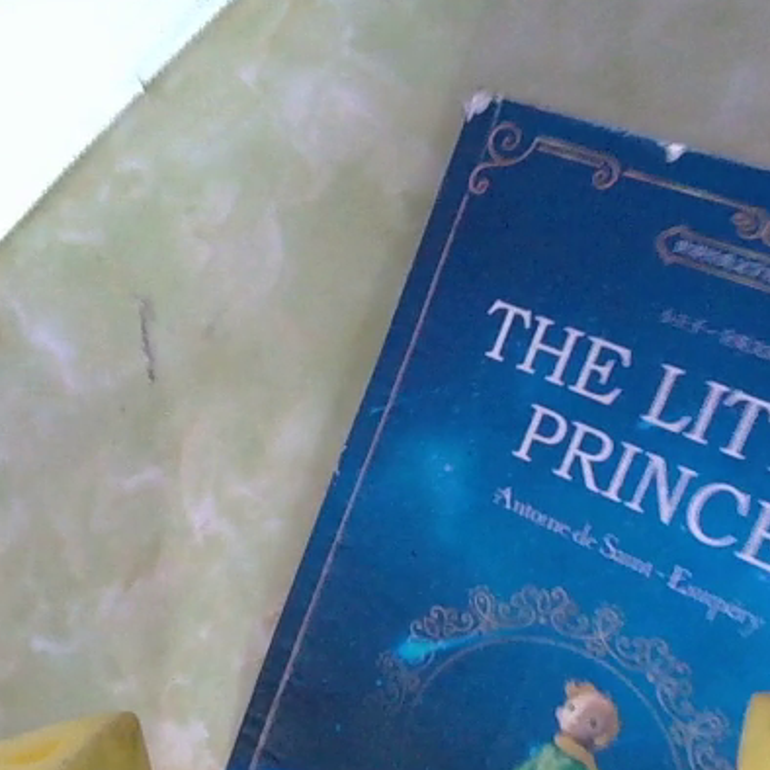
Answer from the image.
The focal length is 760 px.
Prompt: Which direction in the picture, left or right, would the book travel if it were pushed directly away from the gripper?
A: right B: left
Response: A

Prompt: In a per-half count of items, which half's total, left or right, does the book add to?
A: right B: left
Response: A

